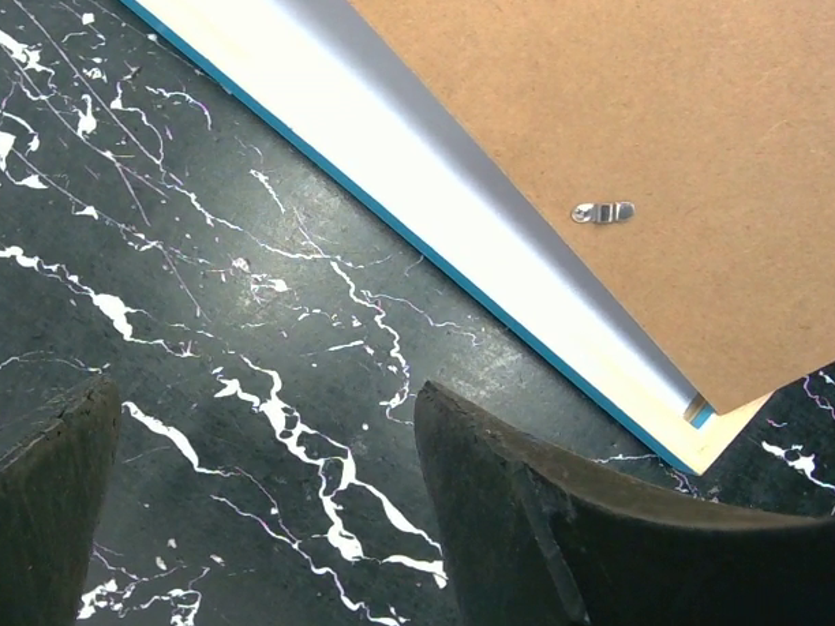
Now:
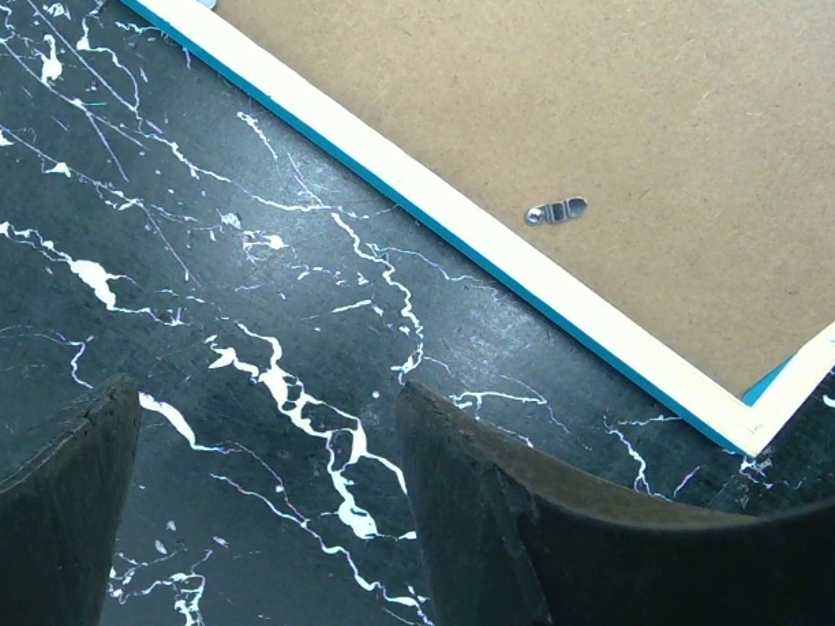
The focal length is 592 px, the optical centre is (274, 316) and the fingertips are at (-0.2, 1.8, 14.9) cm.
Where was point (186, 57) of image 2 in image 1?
[207, 119]
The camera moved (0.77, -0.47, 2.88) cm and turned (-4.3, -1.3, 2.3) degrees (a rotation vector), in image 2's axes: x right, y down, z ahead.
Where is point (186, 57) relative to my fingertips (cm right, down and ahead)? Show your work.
Same point in image 1: (207, 119)
Lens distortion: small
With the camera's turn undone = (207, 119) rotated by (4.3, 1.3, -2.3) degrees = (210, 72)
Parallax in x = 210 - 186 = 24 px
Pixels from centre = 210 - 274 = -64 px
Depth = (focal length × move right - pixels from centre × move ahead) / parallax = (592 × 0.77 - (-64) × 2.88) / 24 = (455.84 - (-184.32)) / 24 = 640.16 / 24 = 26.7 cm
Right of the camera = (x - centre x) × depth / focal length = (186 - 274) × 26.7 / 592 = -4.0 cm
Down from the camera = (y - centre y) × depth / focal length = (57 - 316) × 26.7 / 592 = -11.7 cm
From the fingertips = (right, down, depth) - fingertips = (-4.0, -11.7, 26.7) - (-0.2, 1.8, 14.9) = (-3.8, -13.5, 11.8) cm
Would closing now pinch that exact spot? no
